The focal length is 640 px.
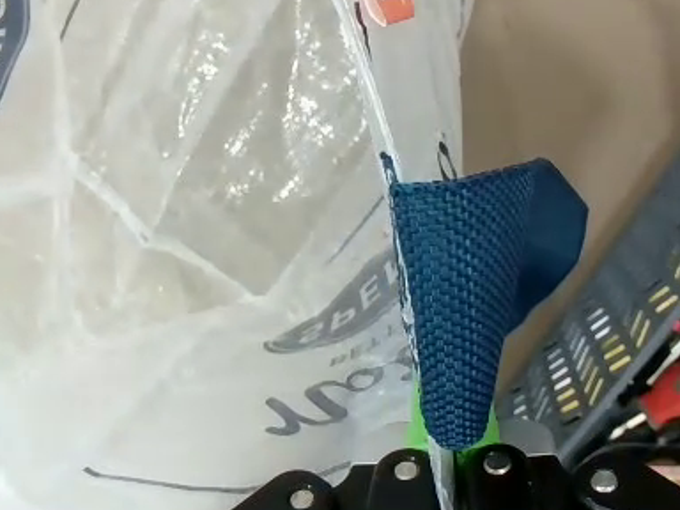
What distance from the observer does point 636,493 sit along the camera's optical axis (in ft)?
0.292

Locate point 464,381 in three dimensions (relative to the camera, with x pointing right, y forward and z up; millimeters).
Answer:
(21, 109, -22)

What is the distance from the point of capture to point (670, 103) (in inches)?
13.04

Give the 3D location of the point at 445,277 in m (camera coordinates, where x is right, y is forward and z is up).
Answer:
(0.017, 0.105, -0.004)

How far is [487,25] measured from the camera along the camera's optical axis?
1.101ft

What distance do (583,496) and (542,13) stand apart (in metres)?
0.305

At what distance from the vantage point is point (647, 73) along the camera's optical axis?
329mm

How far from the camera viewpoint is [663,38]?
32.2cm

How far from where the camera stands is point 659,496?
0.087 metres

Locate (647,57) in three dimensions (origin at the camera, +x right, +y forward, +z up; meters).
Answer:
(0.174, 0.327, 0.113)

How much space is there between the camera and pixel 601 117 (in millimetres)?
339

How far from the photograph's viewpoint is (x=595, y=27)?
327mm

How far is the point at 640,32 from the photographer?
32.4 centimetres
